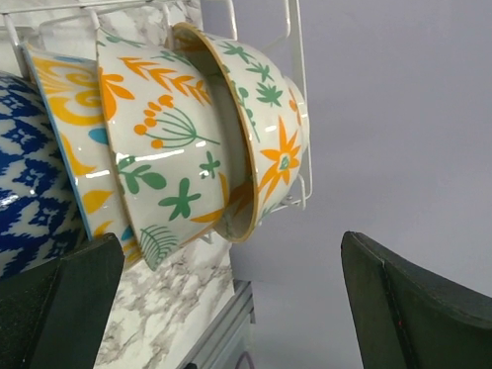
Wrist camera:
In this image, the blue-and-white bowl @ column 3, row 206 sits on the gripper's left.
